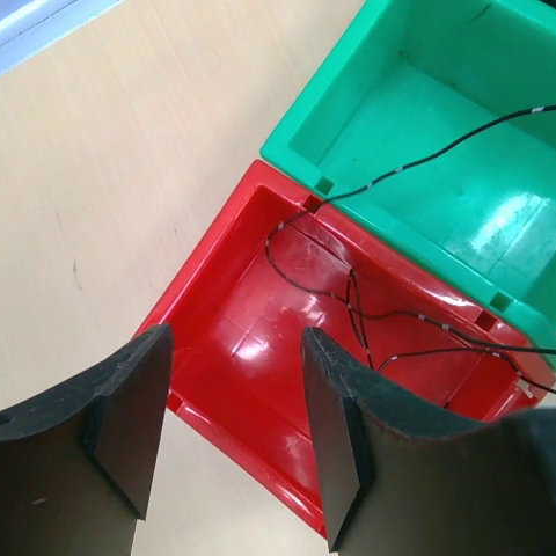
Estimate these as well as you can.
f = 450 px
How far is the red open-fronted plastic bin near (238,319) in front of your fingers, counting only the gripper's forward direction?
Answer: About 8.1 centimeters.
